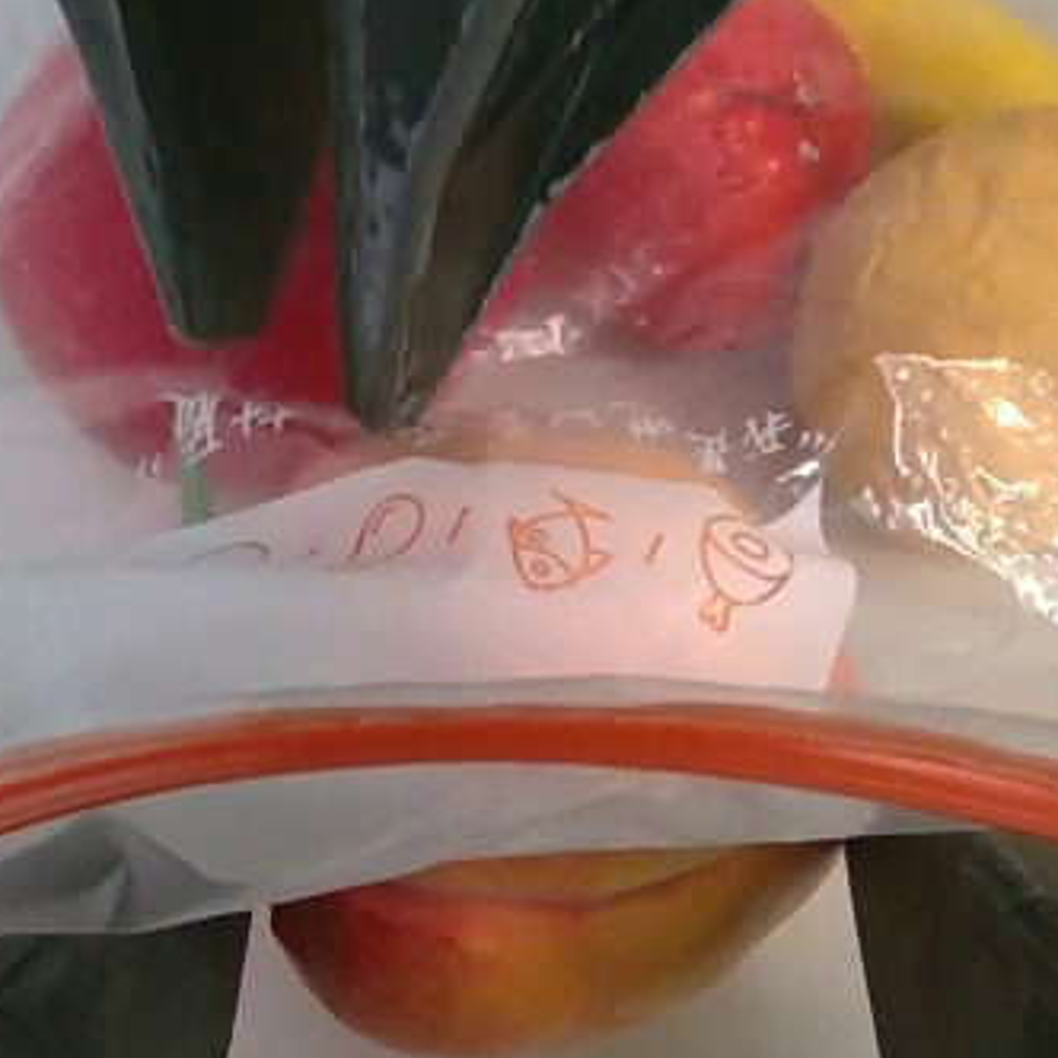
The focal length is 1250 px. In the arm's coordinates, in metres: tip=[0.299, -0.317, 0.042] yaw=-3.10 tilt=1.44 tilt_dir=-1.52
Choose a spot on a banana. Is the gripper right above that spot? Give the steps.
Banana: pixel (951, 55)
Where the gripper would land: (554, 762)
Offset right in the picture: about 0.064 m
Offset up in the picture: about 0.114 m
Picture right, in the arm's axes = (cos(yaw), sin(yaw)) = (cos(-3.10), sin(-3.10)) = (-0.999, -0.042)
Picture up, in the arm's axes = (-sin(yaw), cos(yaw)) = (0.042, -0.999)
Move = offset right * picture right + offset up * picture up = 0.064 * (-0.999, -0.042) + 0.114 * (0.042, -0.999) = (-0.059, -0.117) m
Target = tip + move = (0.299, -0.317) + (-0.059, -0.117) = (0.240, -0.434) m
Distance to move = sqrt((-0.059)^2 + (-0.117)^2) = 0.131 m
Lined up (within 0.02 m)? 0.131 >= 0.02, so no
